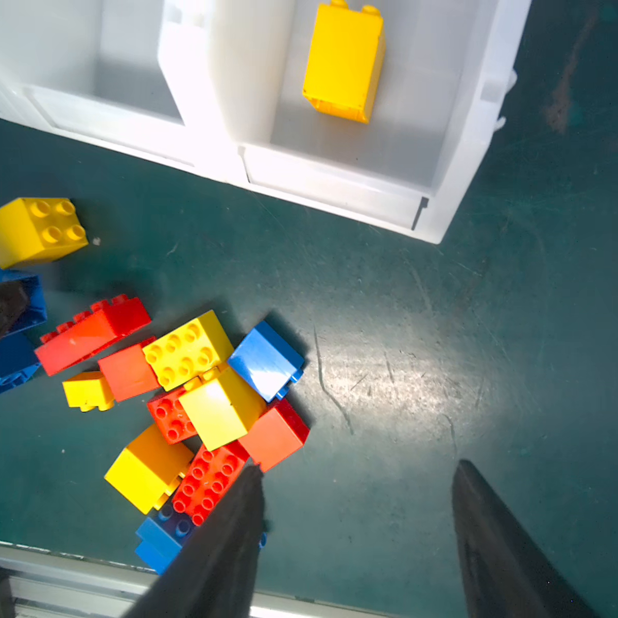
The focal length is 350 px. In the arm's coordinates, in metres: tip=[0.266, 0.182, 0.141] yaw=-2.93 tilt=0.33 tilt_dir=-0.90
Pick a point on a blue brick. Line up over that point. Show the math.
Blue brick: pixel (10, 365)
Where the gripper would land: (379, 345)
Error right in the picture ≈ -0.261 m
Error up in the picture ≈ -0.021 m
Picture right, in the arm's axes = (cos(yaw), sin(yaw)) = (cos(-2.93), sin(-2.93)) = (-0.978, -0.210)
Picture up, in the arm's axes = (-sin(yaw), cos(yaw)) = (0.210, -0.978)
Move = error right × picture right + error up × picture up = -0.261 × (-0.978, -0.210) + (-0.021) × (0.210, -0.978) = (0.251, 0.075) m
Goal = tip + move = (0.266, 0.182) + (0.251, 0.075) = (0.517, 0.257) m
Length of the move = √(0.251² + 0.075²) = 0.262 m
Already lined up (within 0.02 m)? 0.262 ≥ 0.02, so no
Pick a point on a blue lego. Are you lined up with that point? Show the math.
Blue lego: pixel (263, 359)
Where the gripper would land: (379, 345)
Error right in the picture ≈ -0.073 m
Error up in the picture ≈ -0.008 m
Picture right, in the arm's axes = (cos(yaw), sin(yaw)) = (cos(-2.93), sin(-2.93)) = (-0.978, -0.210)
Picture up, in the arm's axes = (-sin(yaw), cos(yaw)) = (0.210, -0.978)
Move = error right × picture right + error up × picture up = -0.073 × (-0.978, -0.210) + (-0.008) × (0.210, -0.978) = (0.070, 0.023) m
Goal = tip + move = (0.266, 0.182) + (0.070, 0.023) = (0.336, 0.205) m
Length of the move = √(0.070² + 0.023²) = 0.074 m
Lined up (within 0.02 m)? 0.074 ≥ 0.02, so no
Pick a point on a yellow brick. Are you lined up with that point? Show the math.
Yellow brick: pixel (34, 233)
Where the gripper would land: (379, 345)
Error right in the picture ≈ -0.214 m
Error up in the picture ≈ 0.066 m
Picture right, in the arm's axes = (cos(yaw), sin(yaw)) = (cos(-2.93), sin(-2.93)) = (-0.978, -0.210)
Picture up, in the arm's axes = (-sin(yaw), cos(yaw)) = (0.210, -0.978)
Move = error right × picture right + error up × picture up = -0.214 × (-0.978, -0.210) + 0.066 × (0.210, -0.978) = (0.223, -0.020) m
Goal = tip + move = (0.266, 0.182) + (0.223, -0.020) = (0.489, 0.162) m
Length of the move = √(0.223² + (-0.020)²) = 0.224 m
Lined up (within 0.02 m)? 0.224 ≥ 0.02, so no
